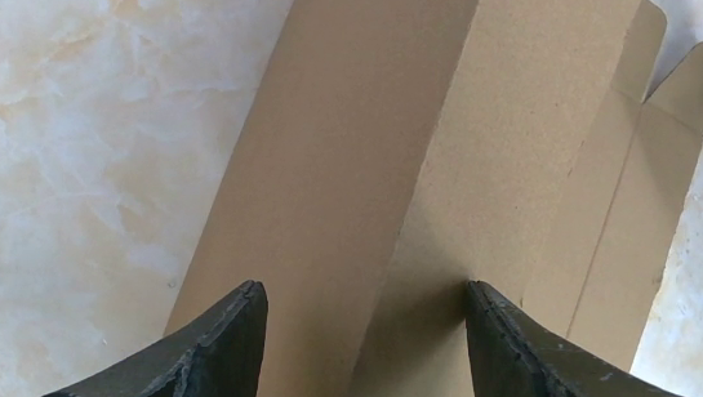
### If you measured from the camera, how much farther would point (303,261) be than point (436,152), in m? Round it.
0.03

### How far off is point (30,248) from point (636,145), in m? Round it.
0.37

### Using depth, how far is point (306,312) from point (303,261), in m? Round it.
0.02

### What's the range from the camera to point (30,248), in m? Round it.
0.26

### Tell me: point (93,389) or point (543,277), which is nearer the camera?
point (93,389)

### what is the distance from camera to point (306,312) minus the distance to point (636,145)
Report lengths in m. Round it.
-0.22

